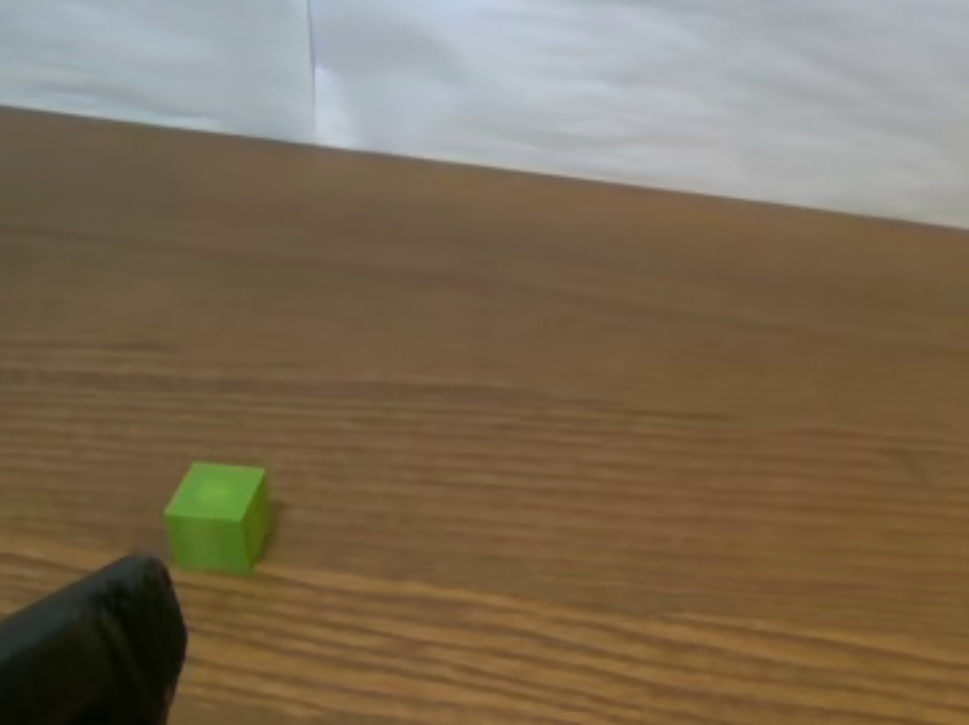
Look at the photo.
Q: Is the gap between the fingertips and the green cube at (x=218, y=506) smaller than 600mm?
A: yes
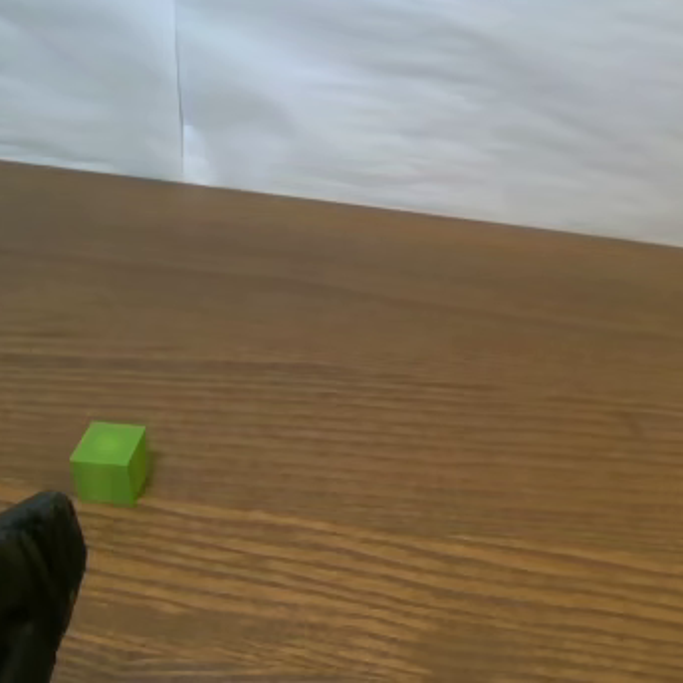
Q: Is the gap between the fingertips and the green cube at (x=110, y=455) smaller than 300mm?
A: yes
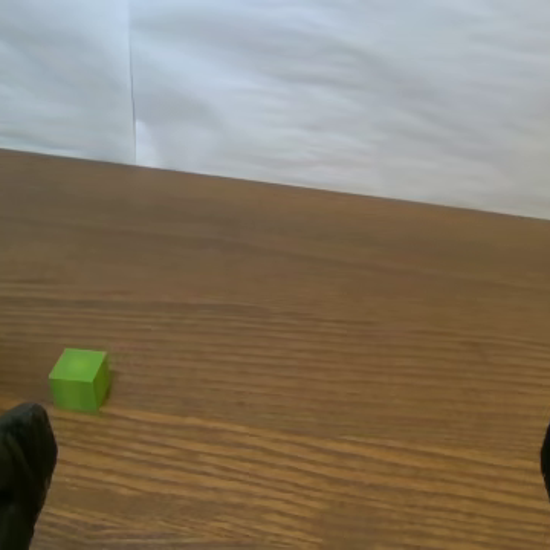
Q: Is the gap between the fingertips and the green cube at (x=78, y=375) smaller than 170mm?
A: no
